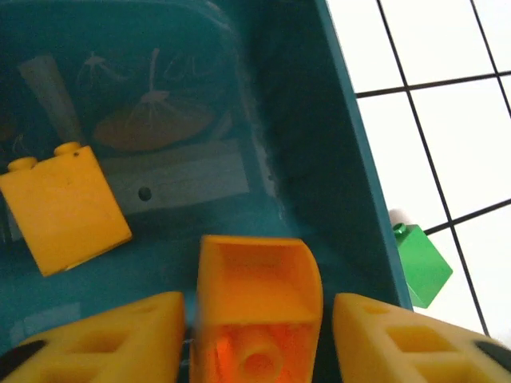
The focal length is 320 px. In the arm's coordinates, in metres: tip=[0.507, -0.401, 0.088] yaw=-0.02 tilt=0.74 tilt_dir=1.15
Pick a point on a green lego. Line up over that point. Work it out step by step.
Green lego: pixel (428, 271)
Where the gripper would land: (258, 308)
Error right in the image ≈ 0.126 m
Error up in the image ≈ 0.009 m
Image right, in the arm's axes = (cos(yaw), sin(yaw)) = (cos(-0.02), sin(-0.02)) = (1.000, -0.020)
Image up, in the arm's axes = (-sin(yaw), cos(yaw)) = (0.020, 1.000)
Move = error right × image right + error up × image up = 0.126 × (1.000, -0.020) + 0.009 × (0.020, 1.000) = (0.126, 0.006) m
Target = tip + move = (0.507, -0.401) + (0.126, 0.006) = (0.633, -0.395) m
Length of the move = √(0.126² + 0.006²) = 0.126 m
Already lined up (within 0.02 m)? 0.126 ≥ 0.02, so no
